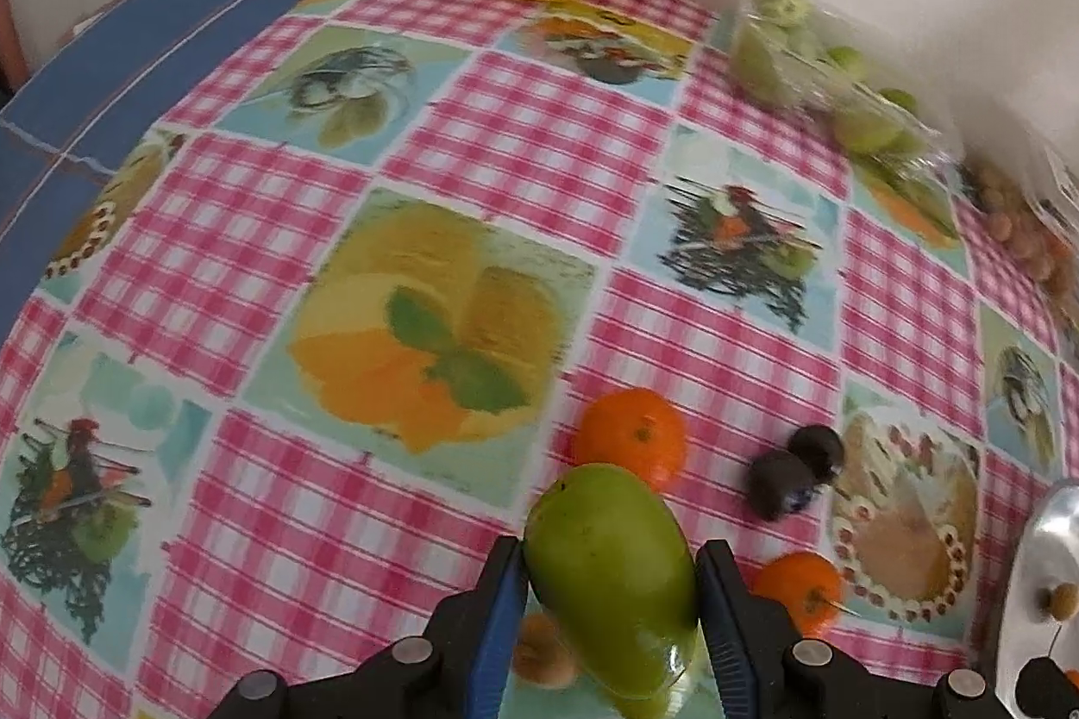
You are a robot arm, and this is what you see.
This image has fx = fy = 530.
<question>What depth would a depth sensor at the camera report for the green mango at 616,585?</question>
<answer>9.7cm</answer>
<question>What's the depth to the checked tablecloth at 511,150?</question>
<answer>23.9cm</answer>
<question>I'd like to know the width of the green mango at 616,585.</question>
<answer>3.1cm</answer>
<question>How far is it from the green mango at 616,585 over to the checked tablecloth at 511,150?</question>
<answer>22.2cm</answer>
